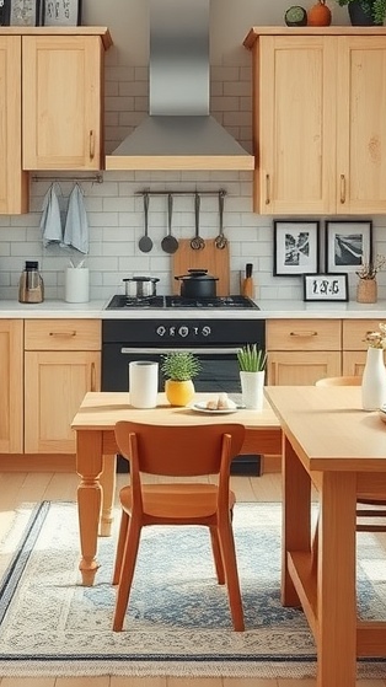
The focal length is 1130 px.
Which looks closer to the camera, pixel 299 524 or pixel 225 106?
pixel 299 524

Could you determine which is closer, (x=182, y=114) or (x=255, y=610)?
(x=255, y=610)

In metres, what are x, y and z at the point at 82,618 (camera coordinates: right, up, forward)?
(-0.38, -0.95, 3.98)

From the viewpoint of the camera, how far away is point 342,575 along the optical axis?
10.3 feet

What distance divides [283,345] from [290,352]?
2.0 inches

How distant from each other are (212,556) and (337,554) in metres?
1.58

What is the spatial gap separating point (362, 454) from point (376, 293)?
352cm

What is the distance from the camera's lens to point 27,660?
3.63m

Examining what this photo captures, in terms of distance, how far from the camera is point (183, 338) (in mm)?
5897

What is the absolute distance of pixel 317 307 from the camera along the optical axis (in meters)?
6.18

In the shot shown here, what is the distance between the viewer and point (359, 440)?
10.6 feet

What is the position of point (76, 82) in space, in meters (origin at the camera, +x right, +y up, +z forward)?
(-0.62, 1.40, 5.96)

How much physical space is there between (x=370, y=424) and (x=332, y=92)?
298 cm

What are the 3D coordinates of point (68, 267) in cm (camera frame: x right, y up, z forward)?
(-72, 44, 648)

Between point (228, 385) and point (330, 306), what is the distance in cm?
78

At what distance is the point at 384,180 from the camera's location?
6.08 m

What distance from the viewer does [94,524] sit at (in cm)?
423

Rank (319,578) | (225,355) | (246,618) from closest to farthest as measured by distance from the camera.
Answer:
(319,578) < (246,618) < (225,355)

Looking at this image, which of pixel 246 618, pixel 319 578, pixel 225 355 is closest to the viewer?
pixel 319 578

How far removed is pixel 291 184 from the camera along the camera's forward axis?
609 centimetres

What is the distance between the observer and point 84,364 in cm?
596

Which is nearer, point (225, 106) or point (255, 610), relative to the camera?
point (255, 610)

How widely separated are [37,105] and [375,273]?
2.14m
